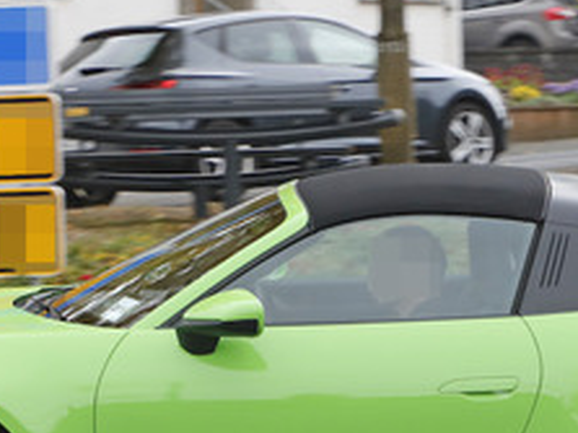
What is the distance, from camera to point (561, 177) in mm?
6343

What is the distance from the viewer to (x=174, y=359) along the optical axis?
5759mm

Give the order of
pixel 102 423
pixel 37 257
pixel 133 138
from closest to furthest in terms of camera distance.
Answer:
1. pixel 102 423
2. pixel 37 257
3. pixel 133 138

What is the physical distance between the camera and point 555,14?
30558 millimetres

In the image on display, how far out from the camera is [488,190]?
6.09 meters

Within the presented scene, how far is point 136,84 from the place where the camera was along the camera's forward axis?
15.4m

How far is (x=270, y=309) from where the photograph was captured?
19.3 feet

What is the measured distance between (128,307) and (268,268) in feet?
1.46

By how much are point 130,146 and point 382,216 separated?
7.30 metres

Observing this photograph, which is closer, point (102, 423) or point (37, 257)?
point (102, 423)

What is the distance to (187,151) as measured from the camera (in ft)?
43.2

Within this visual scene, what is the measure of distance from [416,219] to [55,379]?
1131 mm

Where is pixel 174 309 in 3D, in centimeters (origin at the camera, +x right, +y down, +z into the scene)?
(-32, 26, 586)

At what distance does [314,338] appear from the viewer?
579cm

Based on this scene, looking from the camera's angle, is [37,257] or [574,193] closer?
[574,193]

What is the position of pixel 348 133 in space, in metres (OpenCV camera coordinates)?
(0.35, -0.49, 12.17)

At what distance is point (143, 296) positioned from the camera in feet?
20.0

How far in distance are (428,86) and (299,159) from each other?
3.81 metres

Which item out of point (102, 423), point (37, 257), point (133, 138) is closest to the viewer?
point (102, 423)

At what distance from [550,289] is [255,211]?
1055mm

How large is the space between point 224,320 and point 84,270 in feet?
15.9

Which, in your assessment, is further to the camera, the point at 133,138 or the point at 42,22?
the point at 133,138

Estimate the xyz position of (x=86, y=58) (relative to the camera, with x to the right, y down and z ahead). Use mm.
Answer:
(-1513, -1183, 15575)
